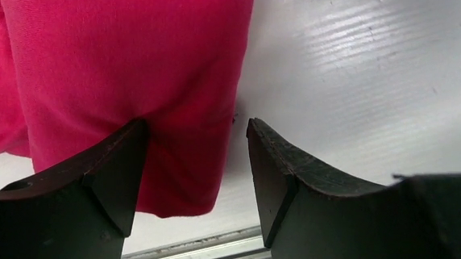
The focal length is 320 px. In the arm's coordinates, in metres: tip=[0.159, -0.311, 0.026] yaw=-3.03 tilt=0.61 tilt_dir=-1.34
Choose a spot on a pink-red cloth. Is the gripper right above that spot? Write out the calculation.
Pink-red cloth: pixel (105, 3)
Going straight down, the gripper lands at: (196, 125)
Error right in the picture ≈ -0.029 m
Error up in the picture ≈ 0.057 m
Picture right, in the arm's axes = (cos(yaw), sin(yaw)) = (cos(-3.03), sin(-3.03)) = (-0.994, -0.111)
Picture up, in the arm's axes = (-sin(yaw), cos(yaw)) = (0.111, -0.994)
Move = error right · picture right + error up · picture up = -0.029 · (-0.994, -0.111) + 0.057 · (0.111, -0.994) = (0.035, -0.053) m
Goal = tip + move = (0.159, -0.311) + (0.035, -0.053) = (0.194, -0.364) m
Distance to move = √(0.035² + (-0.053)²) = 0.064 m
Lined up (within 0.02 m)? 0.064 ≥ 0.02, so no
